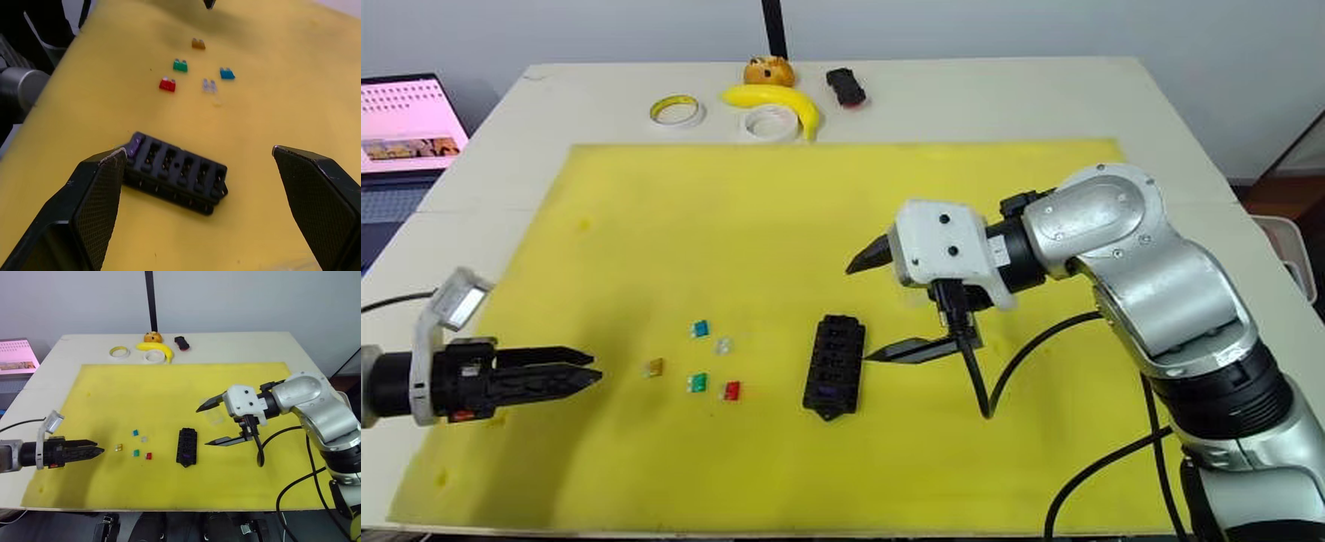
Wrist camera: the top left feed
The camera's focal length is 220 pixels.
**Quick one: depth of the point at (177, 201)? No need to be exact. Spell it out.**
nineteen centimetres

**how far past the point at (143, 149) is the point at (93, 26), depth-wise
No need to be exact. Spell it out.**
eight centimetres

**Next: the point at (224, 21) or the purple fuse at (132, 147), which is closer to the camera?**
the purple fuse at (132, 147)

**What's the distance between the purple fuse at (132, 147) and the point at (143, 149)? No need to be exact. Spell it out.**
one centimetre

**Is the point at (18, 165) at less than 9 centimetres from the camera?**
no

